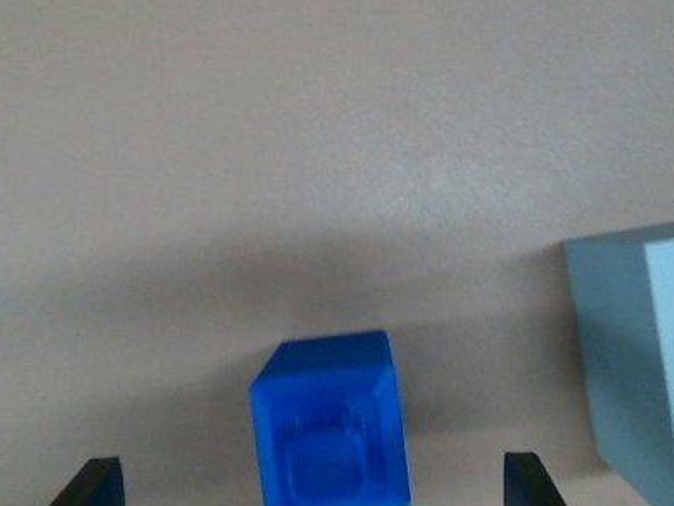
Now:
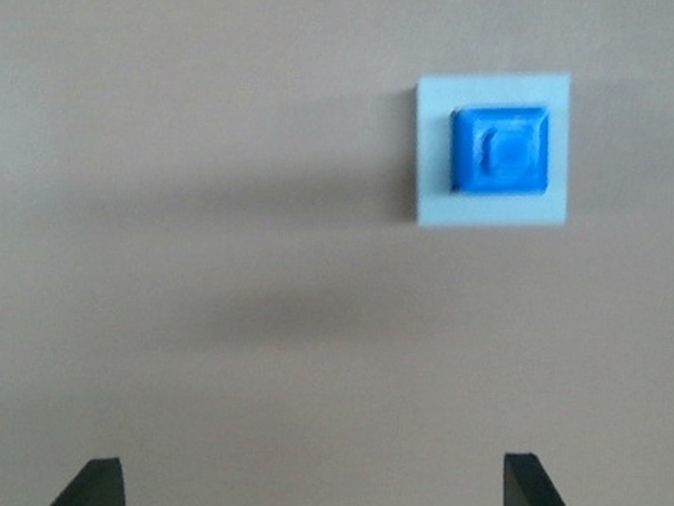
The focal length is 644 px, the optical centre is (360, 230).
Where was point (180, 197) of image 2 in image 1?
[162, 502]
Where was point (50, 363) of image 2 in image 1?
out of view
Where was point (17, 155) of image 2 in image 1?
out of view
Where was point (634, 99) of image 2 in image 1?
out of view
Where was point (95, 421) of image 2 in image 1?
out of view
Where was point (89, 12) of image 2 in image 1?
out of view
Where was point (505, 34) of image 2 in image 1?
out of view
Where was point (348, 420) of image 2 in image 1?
out of view
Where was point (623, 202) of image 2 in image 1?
out of view
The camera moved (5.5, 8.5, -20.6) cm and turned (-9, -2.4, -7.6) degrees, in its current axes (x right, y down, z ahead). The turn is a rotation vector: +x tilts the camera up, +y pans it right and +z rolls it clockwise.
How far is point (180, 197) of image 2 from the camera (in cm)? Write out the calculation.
Match in image 1: (162, 502)
Lens distortion: small
With the camera's turn undone = (162, 502) rotated by (9, 2.4, 7.6) degrees = (174, 363)
Parallax in y = 363 - 197 = 166 px
Pixels from centre = 363 - 230 = 133 px
Depth = (focal length · move down - pixels from centre · move ahead) / parallax = (644 · 8.5 - 133 · (-20.6)) / 166 = (5474 - (-2739.8)) / 166 = 8213.8 / 166 = 49.5 cm
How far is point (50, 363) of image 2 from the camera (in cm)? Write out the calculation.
Match in image 1: out of view, so can't triangulate
Depth ≈ 50.9 cm
